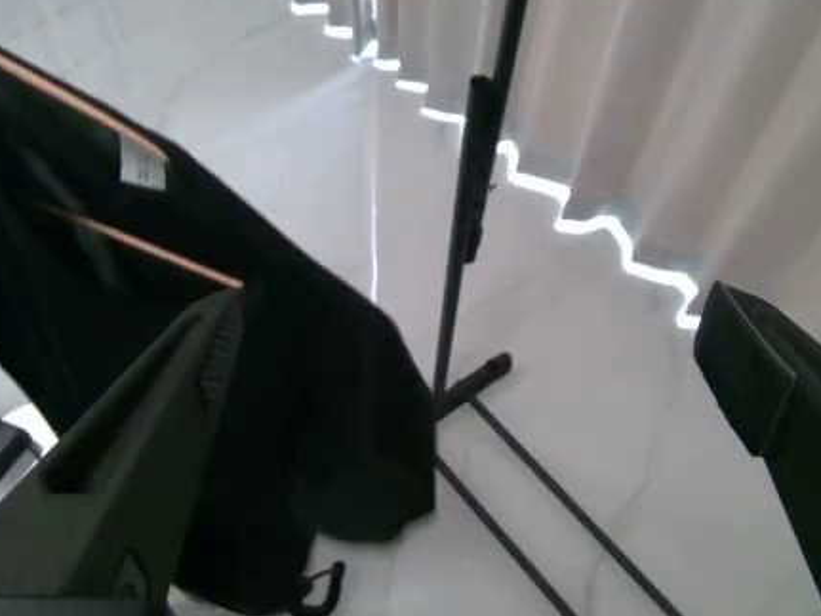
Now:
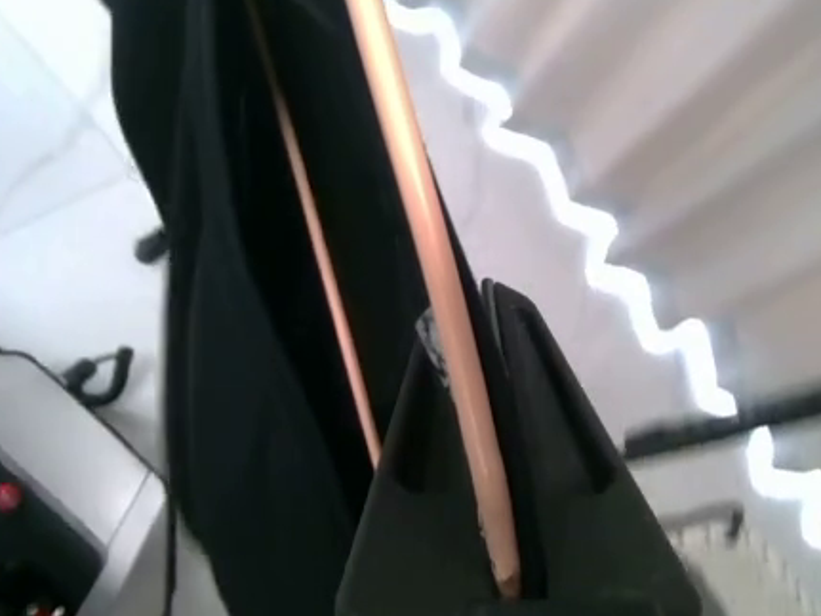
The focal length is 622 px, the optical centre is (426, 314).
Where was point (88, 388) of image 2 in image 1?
[307, 600]
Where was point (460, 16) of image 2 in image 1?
[633, 208]
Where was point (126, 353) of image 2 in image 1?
[340, 566]
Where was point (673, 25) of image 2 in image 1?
out of view
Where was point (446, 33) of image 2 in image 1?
[622, 225]
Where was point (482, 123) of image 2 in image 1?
[672, 303]
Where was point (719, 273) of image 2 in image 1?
out of view
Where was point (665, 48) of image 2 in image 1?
out of view
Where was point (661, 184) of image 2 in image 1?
out of view
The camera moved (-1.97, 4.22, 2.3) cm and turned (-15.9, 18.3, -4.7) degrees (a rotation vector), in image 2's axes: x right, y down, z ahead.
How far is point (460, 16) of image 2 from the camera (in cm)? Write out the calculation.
In image 1: (633, 208)
Lens distortion: small
Corrected for the turn = (633, 208) rotated by (15.9, -18.3, 4.7) degrees = (450, 38)
Shift in y = 38 - 16 = 22 px
Pixels from centre = 38 - 314 = -276 px
Depth = (focal length * move down - pixels from centre * move ahead) / shift = (622 * 4.22 - (-276) * 2.3) / 22 = (2624.84 - (-634.8)) / 22 = 3259.64 / 22 = 148.2 cm
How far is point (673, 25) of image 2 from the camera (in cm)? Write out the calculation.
In image 1: out of view, so can't triangulate
Estimated depth ≈ 111.9 cm
